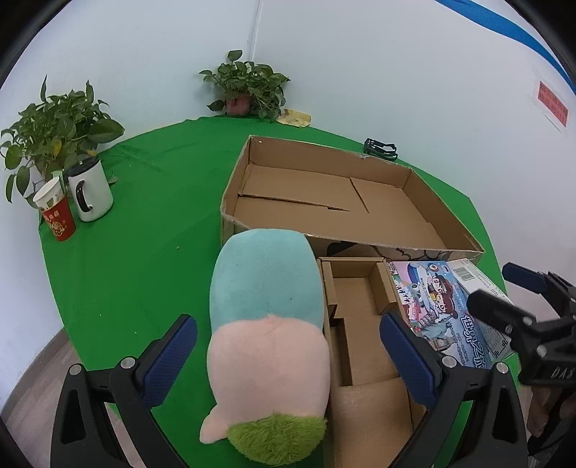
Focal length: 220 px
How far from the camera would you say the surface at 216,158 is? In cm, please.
62.8 centimetres.
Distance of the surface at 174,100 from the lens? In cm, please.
80.3 centimetres.
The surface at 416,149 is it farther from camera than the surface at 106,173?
Yep.
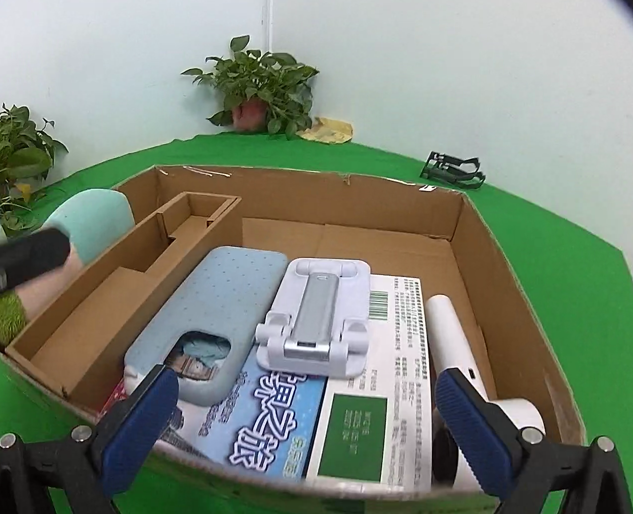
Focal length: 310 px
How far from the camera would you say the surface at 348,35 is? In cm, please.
77.4 centimetres.
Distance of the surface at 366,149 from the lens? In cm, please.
88.2 centimetres.
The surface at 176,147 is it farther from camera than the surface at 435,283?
Yep.
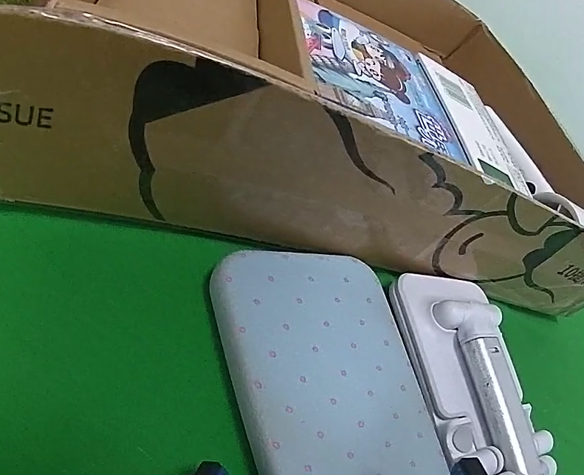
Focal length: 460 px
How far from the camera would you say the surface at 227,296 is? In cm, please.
16.4 centimetres.
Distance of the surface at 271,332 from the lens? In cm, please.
16.1 centimetres.
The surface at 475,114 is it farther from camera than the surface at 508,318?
Yep.
